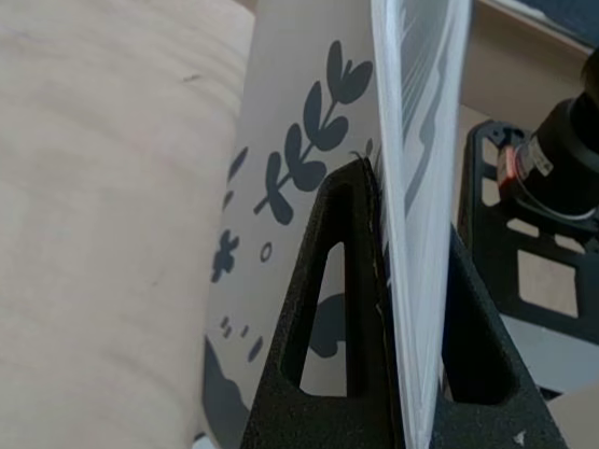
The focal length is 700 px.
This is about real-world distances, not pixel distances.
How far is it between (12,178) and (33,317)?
5.9 cm

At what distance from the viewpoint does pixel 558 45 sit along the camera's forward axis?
145.1cm

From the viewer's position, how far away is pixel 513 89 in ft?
5.30

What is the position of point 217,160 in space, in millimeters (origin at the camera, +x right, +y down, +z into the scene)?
(-37, -28, 314)

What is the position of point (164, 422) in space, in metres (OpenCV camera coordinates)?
(-0.047, 0.070, 0.247)

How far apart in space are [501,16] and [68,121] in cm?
128.7

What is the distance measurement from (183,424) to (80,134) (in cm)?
12.7

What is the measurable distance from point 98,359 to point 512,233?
1.426ft

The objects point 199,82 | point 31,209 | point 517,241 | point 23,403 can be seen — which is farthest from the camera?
point 517,241

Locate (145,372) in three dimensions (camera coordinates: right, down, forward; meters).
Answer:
(-0.054, 0.053, 0.251)

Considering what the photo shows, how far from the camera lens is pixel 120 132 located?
0.30m

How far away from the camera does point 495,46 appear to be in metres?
1.50

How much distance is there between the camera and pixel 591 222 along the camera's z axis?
0.62 m

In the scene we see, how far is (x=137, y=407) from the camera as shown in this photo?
24.3 cm

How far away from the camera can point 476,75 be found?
157.3cm

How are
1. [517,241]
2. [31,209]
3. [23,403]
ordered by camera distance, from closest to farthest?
[23,403]
[31,209]
[517,241]

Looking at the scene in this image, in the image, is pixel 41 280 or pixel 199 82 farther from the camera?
pixel 199 82

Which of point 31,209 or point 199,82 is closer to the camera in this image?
point 31,209

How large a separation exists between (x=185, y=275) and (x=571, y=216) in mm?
434

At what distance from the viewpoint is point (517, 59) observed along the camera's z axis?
60.12 inches

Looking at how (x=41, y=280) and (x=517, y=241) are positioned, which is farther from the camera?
(x=517, y=241)

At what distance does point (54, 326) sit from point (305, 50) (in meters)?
0.14

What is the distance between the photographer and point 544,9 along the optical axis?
1.36 meters
